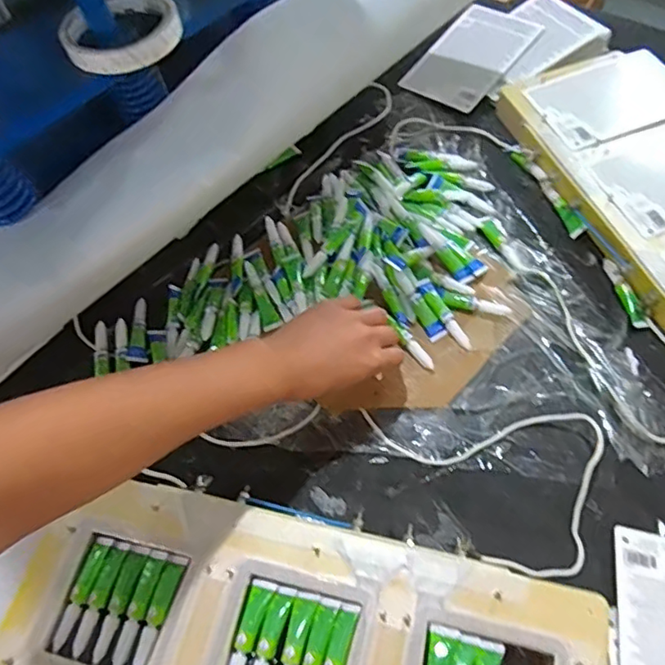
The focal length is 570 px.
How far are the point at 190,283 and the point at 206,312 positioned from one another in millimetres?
40

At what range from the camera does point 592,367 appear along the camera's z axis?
20.77 inches

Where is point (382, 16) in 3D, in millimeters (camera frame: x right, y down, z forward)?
(47, -296, 546)

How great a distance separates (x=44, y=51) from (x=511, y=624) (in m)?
0.58

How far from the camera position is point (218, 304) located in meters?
0.59

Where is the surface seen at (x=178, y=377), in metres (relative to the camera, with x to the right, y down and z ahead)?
(-0.099, 0.029, 0.376)

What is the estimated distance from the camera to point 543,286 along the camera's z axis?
58.0 centimetres

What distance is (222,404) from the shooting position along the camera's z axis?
396mm

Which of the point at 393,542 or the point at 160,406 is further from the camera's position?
the point at 393,542

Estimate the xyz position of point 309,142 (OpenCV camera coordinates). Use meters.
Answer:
(-0.027, -0.233, 0.713)

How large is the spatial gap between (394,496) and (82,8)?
46.2cm

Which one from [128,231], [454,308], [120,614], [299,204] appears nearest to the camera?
[120,614]

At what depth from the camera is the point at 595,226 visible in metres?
0.59

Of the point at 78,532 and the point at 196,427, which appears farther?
the point at 78,532

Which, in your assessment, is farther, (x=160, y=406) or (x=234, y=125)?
(x=234, y=125)

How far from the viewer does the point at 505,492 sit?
47.8cm

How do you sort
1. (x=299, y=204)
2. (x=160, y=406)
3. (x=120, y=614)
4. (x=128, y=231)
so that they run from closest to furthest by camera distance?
(x=160, y=406)
(x=120, y=614)
(x=128, y=231)
(x=299, y=204)

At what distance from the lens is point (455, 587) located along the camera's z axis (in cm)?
41.1

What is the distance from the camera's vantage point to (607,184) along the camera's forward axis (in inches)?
23.38

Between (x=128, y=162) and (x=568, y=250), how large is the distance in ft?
1.44

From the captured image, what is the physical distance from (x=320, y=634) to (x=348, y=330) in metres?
0.23

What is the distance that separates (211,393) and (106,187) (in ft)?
0.69

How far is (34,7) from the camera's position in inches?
20.10
